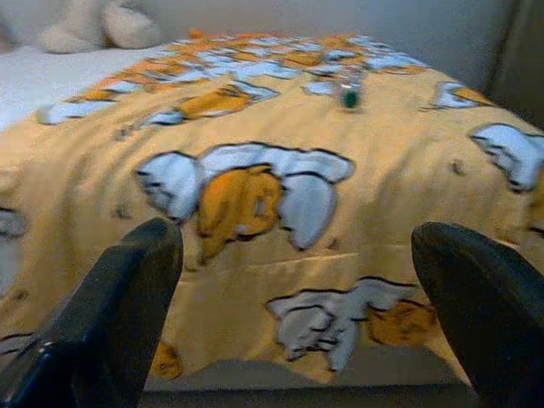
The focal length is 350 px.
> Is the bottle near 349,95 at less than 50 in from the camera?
yes
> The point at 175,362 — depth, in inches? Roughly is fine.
24 in
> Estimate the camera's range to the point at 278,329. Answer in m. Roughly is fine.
0.58 m
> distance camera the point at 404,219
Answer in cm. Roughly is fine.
51 cm
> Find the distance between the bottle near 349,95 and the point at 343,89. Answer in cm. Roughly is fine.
4 cm
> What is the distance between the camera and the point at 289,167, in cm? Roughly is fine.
51 cm
